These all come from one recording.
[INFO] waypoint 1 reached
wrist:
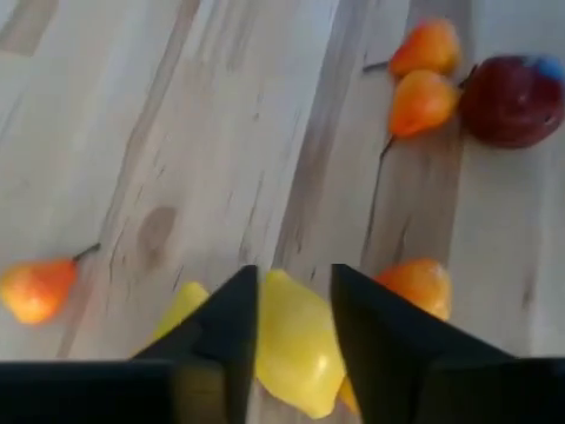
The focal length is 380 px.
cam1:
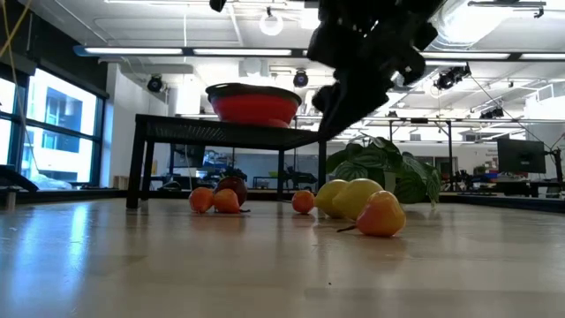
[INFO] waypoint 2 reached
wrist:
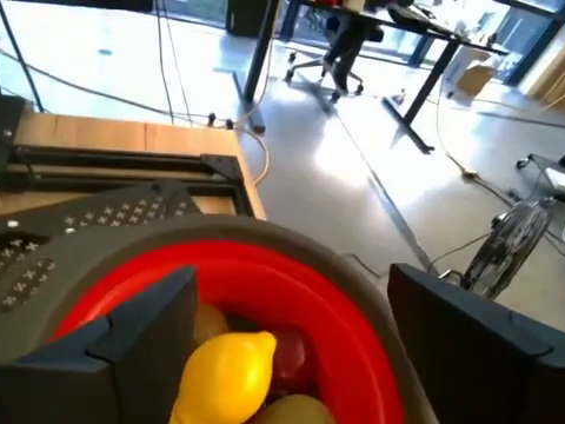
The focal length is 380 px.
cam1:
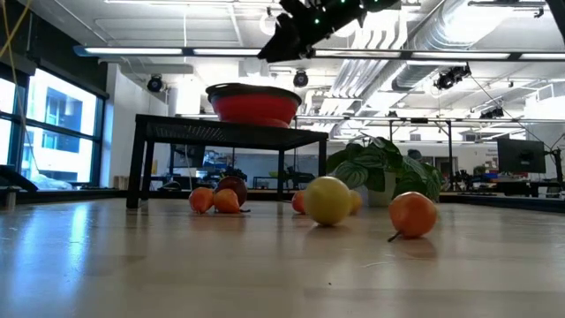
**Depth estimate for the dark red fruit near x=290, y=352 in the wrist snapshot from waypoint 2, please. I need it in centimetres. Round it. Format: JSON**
{"estimate_cm": 23}

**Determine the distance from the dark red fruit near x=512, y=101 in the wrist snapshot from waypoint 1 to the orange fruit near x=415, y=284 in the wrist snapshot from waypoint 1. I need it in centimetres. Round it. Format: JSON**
{"estimate_cm": 10}

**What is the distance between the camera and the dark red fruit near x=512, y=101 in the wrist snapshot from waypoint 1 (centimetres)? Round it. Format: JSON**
{"estimate_cm": 18}

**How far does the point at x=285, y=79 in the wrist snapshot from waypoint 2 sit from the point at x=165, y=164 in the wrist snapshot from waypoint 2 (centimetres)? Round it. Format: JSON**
{"estimate_cm": 279}

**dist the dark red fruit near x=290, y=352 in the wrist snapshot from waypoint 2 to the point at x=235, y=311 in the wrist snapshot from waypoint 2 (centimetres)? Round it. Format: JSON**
{"estimate_cm": 5}

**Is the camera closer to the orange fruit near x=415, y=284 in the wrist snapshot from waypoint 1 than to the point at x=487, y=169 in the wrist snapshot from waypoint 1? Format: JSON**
{"estimate": true}

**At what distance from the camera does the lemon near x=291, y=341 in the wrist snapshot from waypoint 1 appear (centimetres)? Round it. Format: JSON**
{"estimate_cm": 15}

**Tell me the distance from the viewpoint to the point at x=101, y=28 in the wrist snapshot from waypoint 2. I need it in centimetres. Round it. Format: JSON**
{"estimate_cm": 278}

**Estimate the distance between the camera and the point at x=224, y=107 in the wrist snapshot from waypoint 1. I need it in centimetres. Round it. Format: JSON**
{"estimate_cm": 22}

